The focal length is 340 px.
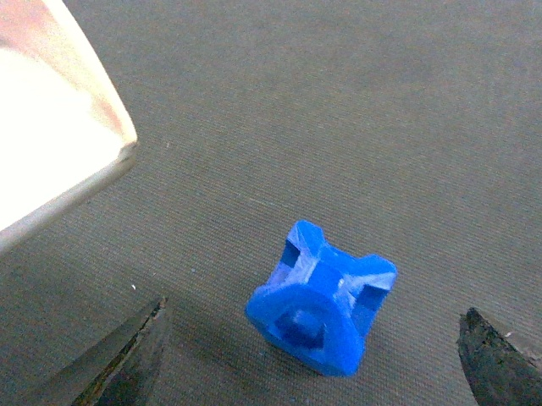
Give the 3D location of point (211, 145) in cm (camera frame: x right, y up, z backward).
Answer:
(-5.3, 5.1, -26.8)

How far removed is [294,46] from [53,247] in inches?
10.48

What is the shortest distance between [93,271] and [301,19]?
0.997 ft

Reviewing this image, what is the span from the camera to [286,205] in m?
0.24

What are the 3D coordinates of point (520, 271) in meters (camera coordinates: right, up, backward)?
(0.155, -0.039, -0.216)

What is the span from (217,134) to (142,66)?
115 millimetres

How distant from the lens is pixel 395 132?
0.27 metres

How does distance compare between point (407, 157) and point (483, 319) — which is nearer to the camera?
point (483, 319)

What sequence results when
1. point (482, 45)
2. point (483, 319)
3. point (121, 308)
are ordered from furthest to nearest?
1. point (482, 45)
2. point (121, 308)
3. point (483, 319)

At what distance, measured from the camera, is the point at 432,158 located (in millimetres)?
258

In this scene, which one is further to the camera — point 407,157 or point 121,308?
point 407,157

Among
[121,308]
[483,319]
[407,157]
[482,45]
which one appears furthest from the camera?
[482,45]

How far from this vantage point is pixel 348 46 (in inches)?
12.72

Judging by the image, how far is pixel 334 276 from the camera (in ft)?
0.41

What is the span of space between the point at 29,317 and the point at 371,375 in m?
0.21

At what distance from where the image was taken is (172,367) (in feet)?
0.64

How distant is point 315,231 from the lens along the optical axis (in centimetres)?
14.2

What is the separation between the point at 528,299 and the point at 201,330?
0.20m

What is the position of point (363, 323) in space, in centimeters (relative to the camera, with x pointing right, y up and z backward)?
(3.5, -4.7, -14.0)

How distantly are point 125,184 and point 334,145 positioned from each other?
0.16m

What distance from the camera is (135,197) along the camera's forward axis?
0.813ft

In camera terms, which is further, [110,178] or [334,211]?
[334,211]

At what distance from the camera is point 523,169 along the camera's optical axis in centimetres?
25.2
